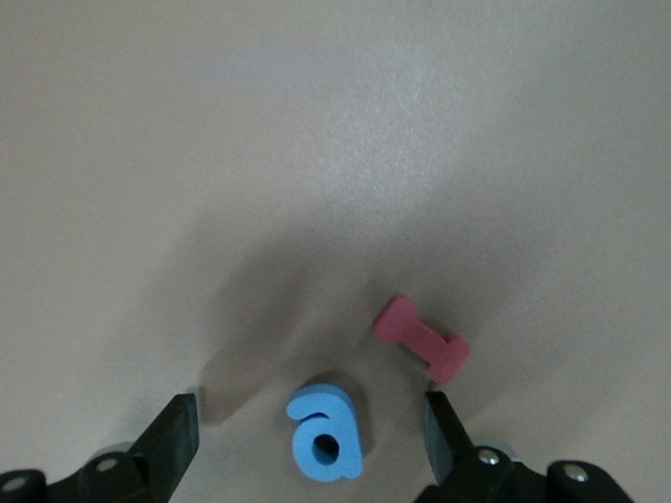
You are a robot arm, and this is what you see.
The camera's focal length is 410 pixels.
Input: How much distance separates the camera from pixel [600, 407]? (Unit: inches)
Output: 5.7 in.
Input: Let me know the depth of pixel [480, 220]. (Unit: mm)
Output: 142 mm.
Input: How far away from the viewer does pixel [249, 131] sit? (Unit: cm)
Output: 14.3 cm.
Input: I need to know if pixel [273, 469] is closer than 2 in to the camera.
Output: No.
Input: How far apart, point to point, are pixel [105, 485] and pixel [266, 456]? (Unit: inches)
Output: 2.6 in.
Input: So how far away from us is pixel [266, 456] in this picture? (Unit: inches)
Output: 6.0 in.
